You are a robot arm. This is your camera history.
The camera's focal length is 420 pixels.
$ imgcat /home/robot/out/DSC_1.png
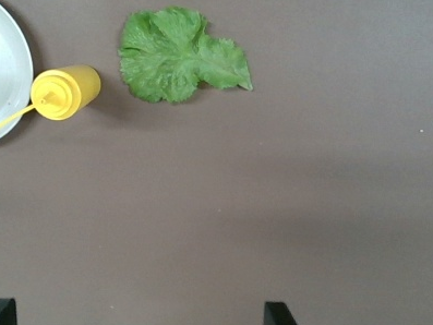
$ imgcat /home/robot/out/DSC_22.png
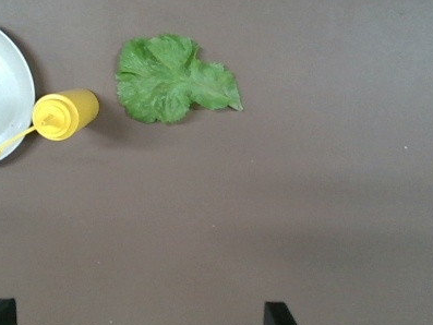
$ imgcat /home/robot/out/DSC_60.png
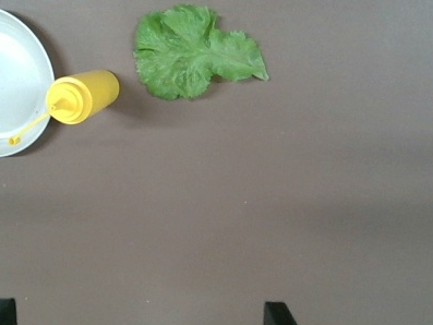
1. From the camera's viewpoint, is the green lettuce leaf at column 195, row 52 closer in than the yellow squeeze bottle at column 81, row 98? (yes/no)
No
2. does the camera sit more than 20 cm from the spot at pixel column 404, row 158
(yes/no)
Yes
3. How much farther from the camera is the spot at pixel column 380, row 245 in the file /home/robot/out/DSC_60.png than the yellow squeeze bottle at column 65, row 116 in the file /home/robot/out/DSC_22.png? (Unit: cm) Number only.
19
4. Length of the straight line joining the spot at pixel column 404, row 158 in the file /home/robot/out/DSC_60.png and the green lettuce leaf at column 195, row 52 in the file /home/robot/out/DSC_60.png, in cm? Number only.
30
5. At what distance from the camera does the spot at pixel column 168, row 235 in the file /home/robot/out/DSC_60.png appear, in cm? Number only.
60
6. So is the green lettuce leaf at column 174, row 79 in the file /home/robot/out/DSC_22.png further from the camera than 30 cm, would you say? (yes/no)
Yes
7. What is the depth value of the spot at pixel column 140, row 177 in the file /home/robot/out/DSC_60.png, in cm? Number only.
57
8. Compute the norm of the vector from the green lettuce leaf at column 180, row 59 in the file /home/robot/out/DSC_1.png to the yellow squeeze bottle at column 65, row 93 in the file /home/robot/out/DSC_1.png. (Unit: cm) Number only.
17
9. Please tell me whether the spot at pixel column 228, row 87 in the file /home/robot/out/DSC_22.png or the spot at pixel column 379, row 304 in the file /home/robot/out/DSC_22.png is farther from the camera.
spot at pixel column 379, row 304 in the file /home/robot/out/DSC_22.png
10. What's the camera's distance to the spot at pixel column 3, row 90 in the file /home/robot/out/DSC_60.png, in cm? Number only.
54
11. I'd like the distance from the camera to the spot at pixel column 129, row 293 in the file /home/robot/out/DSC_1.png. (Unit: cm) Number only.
60
